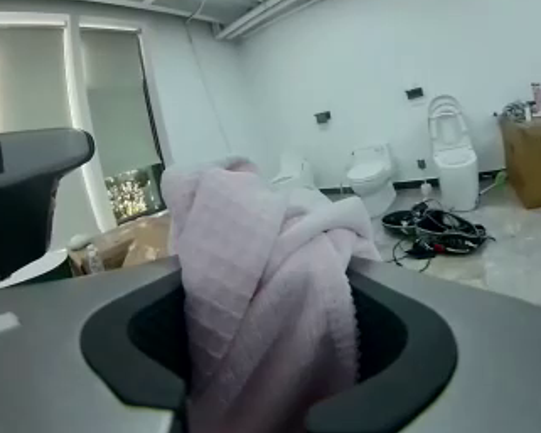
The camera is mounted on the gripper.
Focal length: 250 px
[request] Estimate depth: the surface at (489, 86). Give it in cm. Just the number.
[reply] 172.7
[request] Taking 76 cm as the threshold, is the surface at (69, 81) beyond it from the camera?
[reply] Yes.
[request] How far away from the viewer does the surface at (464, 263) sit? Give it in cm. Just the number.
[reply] 137.5
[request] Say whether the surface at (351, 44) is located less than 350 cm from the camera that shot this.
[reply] Yes.
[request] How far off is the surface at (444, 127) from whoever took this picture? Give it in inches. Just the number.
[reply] 78.0
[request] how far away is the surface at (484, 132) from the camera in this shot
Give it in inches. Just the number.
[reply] 77.1
